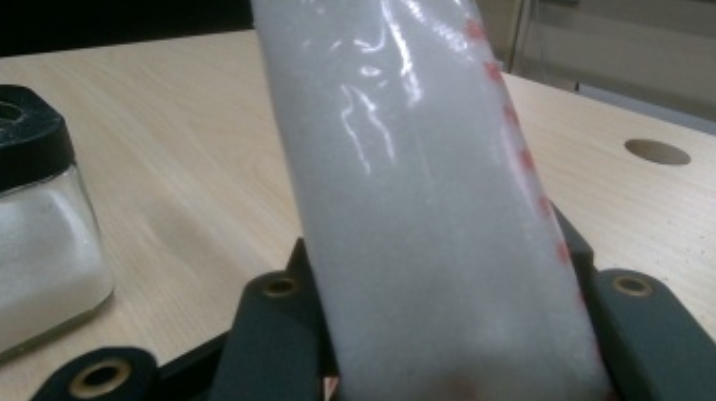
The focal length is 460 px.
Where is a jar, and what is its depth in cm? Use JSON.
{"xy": [3, 235], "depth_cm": 15.4}
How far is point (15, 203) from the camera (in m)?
0.152
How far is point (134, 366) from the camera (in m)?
0.063
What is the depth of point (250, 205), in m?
0.271
